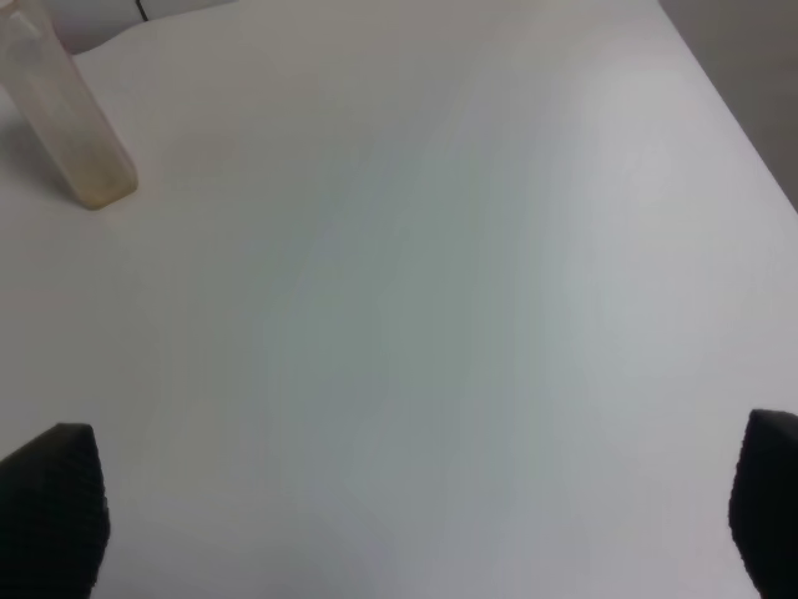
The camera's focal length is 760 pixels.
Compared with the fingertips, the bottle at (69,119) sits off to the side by twenty centimetres left.
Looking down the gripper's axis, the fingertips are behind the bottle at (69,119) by forty centimetres.
